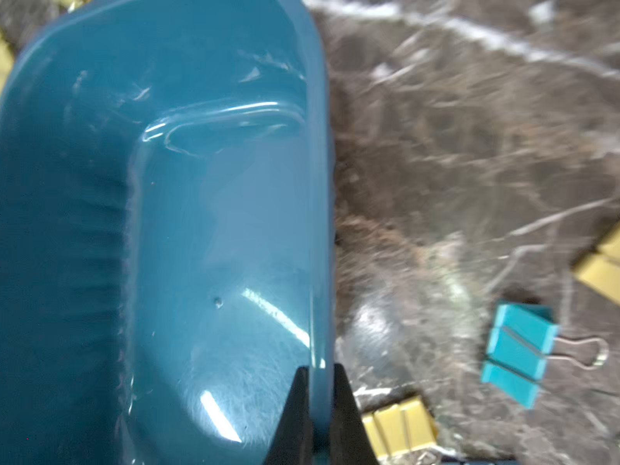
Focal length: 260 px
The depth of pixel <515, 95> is 13 centimeters.
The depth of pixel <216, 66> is 14 centimeters.
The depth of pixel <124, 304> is 18 centimeters.
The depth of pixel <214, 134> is 17 centimeters.
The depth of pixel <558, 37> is 12 centimeters.
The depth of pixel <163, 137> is 18 centimeters.
